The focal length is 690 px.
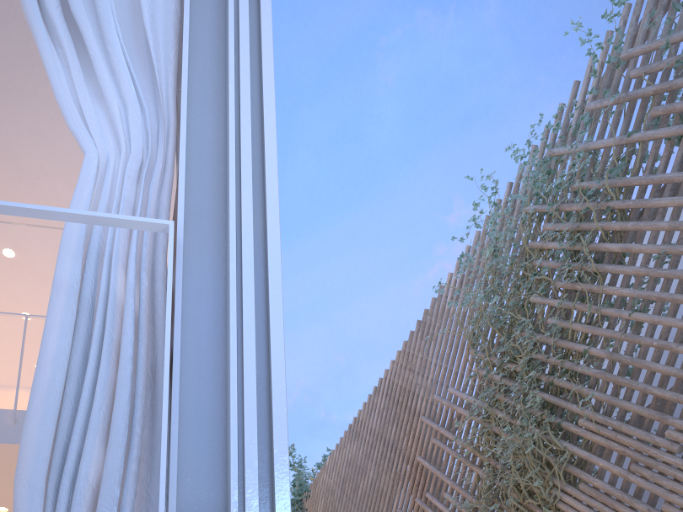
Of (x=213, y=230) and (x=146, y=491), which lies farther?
(x=213, y=230)

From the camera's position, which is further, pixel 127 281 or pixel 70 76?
pixel 70 76

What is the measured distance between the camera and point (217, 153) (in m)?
1.39

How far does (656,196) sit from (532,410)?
3.02 ft

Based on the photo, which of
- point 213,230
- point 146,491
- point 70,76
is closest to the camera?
point 146,491

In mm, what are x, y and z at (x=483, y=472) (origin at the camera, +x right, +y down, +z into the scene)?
(744, 1044, 3503)

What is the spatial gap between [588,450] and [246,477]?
2.38m

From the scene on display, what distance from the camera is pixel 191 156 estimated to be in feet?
4.51

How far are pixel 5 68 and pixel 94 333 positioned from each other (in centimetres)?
226

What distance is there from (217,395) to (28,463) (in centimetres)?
29

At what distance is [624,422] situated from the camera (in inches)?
113

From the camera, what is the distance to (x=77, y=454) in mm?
982

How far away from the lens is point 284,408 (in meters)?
0.97

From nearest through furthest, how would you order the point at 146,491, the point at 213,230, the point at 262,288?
the point at 146,491 → the point at 262,288 → the point at 213,230

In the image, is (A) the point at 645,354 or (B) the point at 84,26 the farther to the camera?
(A) the point at 645,354

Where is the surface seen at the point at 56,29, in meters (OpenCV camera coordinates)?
(-0.54, -0.39, 1.57)

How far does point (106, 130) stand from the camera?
146 centimetres

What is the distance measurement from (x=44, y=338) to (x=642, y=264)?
248 cm

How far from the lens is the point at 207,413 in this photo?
1021 mm

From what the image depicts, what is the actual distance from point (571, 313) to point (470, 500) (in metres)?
1.04

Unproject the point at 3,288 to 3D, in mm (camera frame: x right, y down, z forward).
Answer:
(-1764, 147, 3825)

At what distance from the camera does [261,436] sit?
961 millimetres

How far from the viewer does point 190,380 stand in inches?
41.5
